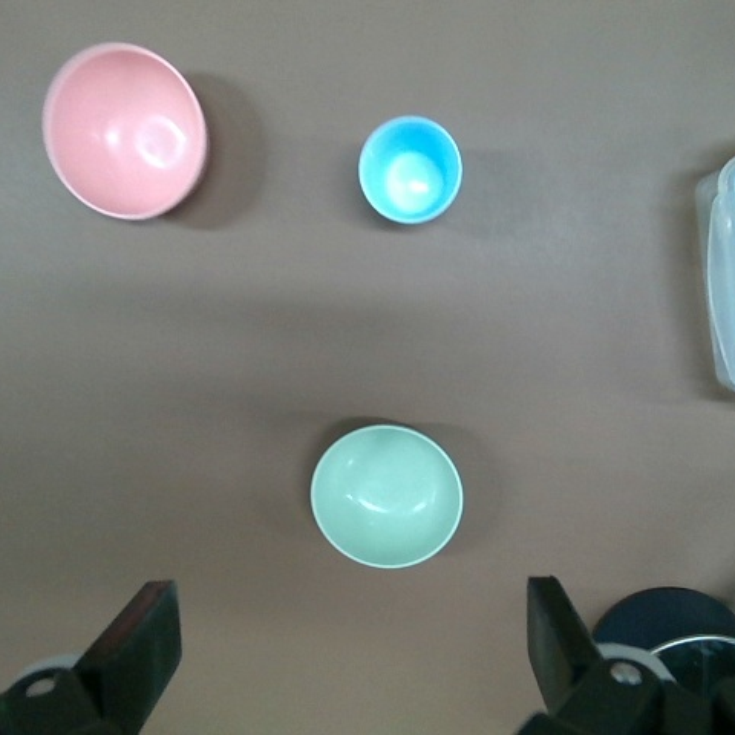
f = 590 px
To center the blue bowl @ (409, 156) on the gripper's axis, what sideways and vertical motion is required? Answer in a sentence. The offset is 2.7 centimetres right and 20.0 centimetres up.
How much farther forward along the tool axis is the blue bowl @ (409, 156) than the fingertips? Tell me briefly. Close to 36.4 centimetres.
fingers to the green bowl @ (385, 483) how far
Answer in a sentence. Distance is 40.9 centimetres.
